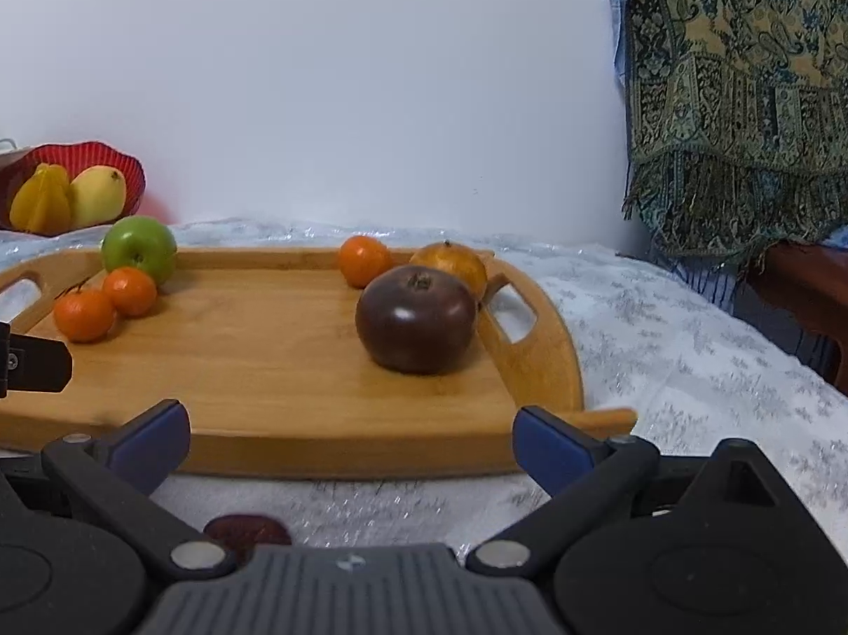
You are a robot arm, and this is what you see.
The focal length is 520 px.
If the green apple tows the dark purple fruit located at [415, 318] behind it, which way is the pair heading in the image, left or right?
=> left
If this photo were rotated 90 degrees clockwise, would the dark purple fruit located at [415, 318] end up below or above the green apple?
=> below
